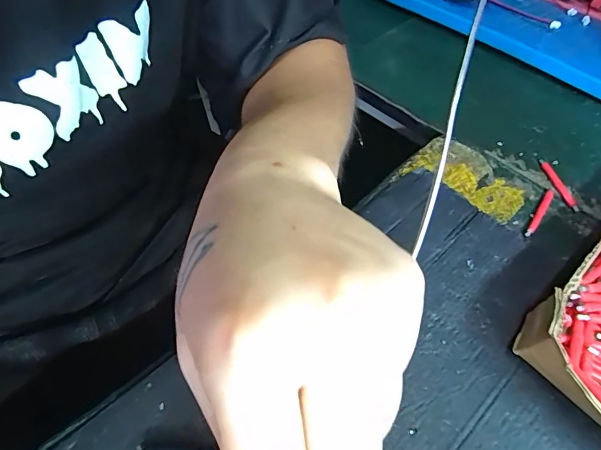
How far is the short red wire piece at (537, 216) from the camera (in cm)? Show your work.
Edge pixels: (552, 189), (527, 237)
Real size ≈ 4.2 cm
Size in the image = sqrt((552 - 527)^2 + (237 - 189)^2) = 54 px
Focal length ≈ 420 px
Distance from the camera = focal length * real size / size in the image = 420 * 4.2 / 54 = 32.7 cm
